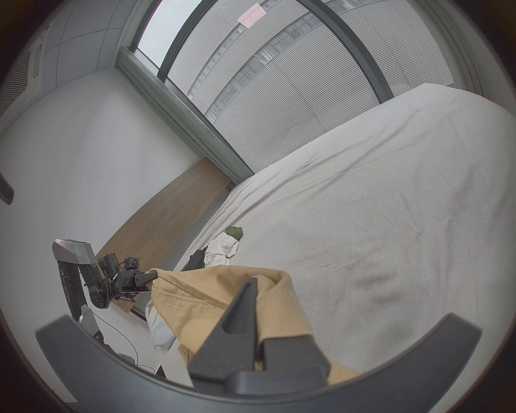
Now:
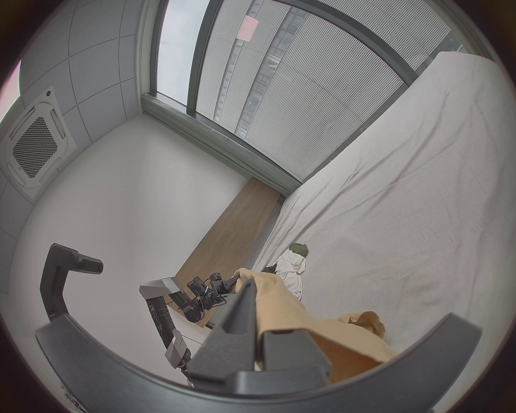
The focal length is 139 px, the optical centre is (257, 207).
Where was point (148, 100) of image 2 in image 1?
[124, 55]
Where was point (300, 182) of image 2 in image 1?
[253, 173]
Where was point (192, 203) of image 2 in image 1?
[134, 171]
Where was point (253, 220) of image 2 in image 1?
[196, 202]
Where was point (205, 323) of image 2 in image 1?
[130, 310]
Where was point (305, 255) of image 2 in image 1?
[238, 238]
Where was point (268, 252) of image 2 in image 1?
[205, 235]
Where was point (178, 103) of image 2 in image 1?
[152, 64]
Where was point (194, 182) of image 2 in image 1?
[142, 149]
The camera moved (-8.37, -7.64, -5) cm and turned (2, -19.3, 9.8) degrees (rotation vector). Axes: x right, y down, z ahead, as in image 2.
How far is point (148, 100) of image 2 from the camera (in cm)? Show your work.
Match in image 1: (124, 55)
Lens distortion: too large to triangulate
Estimated depth ≈ 127.4 cm
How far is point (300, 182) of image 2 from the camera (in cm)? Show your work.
Match in image 1: (253, 173)
Lens distortion: small
Corrected for the turn = (253, 173) rotated by (-2, 19.3, -9.8) degrees = (295, 174)
Parallax in y = 174 - 182 = -8 px, too small to triangulate
Estimated depth ≈ 145.2 cm
